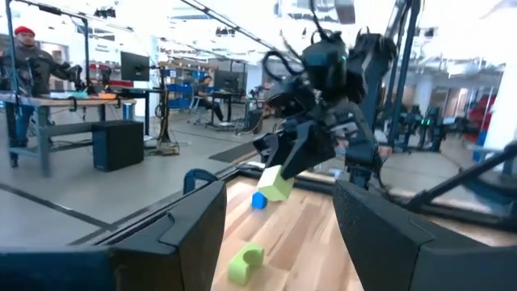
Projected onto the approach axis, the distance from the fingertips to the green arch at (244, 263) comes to 8.1 inches.
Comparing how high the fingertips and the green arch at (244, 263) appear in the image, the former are higher.
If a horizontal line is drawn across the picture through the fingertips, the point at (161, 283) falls below it.
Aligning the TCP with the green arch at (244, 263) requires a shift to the left.
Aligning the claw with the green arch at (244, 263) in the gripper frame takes 1.3 inches left and 9.2 inches down.
